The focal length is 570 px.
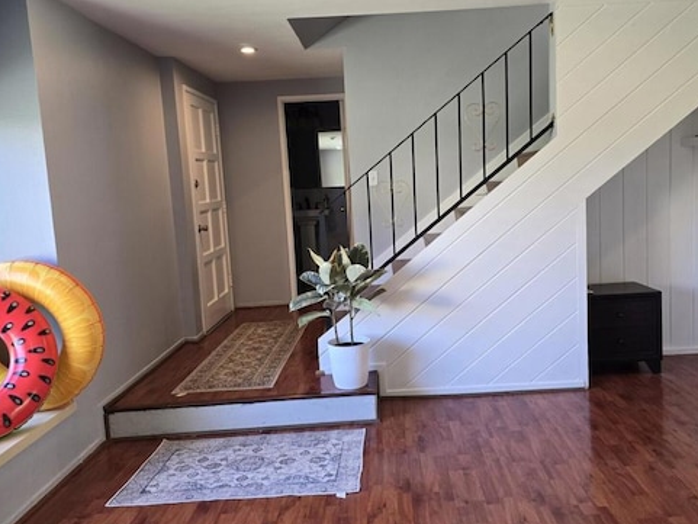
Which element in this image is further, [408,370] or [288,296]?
[288,296]

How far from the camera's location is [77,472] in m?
3.10

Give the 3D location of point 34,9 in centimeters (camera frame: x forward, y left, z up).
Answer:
(289, 158, 127)

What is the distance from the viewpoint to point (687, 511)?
2.31 m

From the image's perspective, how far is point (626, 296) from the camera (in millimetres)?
3766

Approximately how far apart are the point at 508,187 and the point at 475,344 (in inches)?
40.9

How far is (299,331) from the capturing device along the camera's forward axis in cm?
500

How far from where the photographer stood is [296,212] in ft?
21.4

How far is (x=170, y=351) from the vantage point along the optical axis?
4571mm

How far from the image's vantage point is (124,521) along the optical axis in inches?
102

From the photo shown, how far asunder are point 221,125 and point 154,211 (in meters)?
1.87

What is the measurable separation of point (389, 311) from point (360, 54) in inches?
84.0

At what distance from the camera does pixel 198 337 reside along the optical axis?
4969mm

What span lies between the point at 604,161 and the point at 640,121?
33 cm

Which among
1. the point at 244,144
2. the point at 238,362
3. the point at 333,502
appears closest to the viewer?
the point at 333,502

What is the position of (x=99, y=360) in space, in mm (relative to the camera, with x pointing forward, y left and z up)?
(2862, 1216, -479)

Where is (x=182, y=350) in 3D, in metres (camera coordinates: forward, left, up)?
(4.68, 1.34, -0.71)

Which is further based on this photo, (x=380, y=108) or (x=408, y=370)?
(x=380, y=108)

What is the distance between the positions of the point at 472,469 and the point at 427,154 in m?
2.55

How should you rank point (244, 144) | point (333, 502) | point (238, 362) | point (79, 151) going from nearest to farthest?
point (333, 502) → point (79, 151) → point (238, 362) → point (244, 144)

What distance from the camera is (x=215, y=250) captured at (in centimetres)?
553

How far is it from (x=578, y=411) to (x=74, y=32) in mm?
3670

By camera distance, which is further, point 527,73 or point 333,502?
point 527,73
